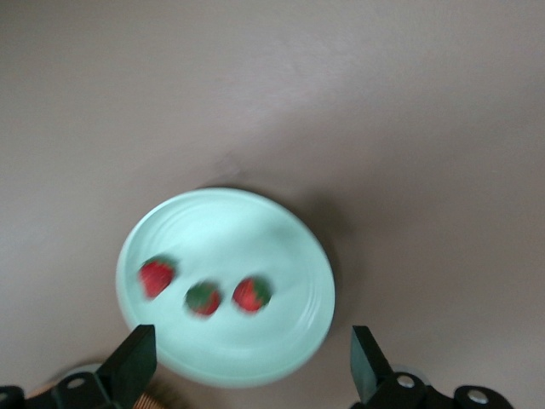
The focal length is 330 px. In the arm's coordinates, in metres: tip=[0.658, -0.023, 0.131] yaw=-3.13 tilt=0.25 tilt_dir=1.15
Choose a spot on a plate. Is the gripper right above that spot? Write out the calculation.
Plate: at (290, 248)
Spot straight below the gripper: (279, 231)
Gap right in the picture ≈ 0.010 m
Gap up in the picture ≈ -0.016 m
Picture right, in the arm's axes = (cos(yaw), sin(yaw)) = (cos(-3.13), sin(-3.13)) = (-1.000, -0.012)
Picture up, in the arm's axes = (-sin(yaw), cos(yaw)) = (0.012, -1.000)
Move = gap right · picture right + gap up · picture up = 0.010 · (-1.000, -0.012) + (-0.016) · (0.012, -1.000) = (-0.010, 0.016) m
Goal = tip + move = (0.658, -0.023) + (-0.010, 0.016) = (0.648, -0.007) m
Length of the move = √((-0.010)² + 0.016²) = 0.019 m
Lined up (within 0.02 m)? 0.019 < 0.02, so yes
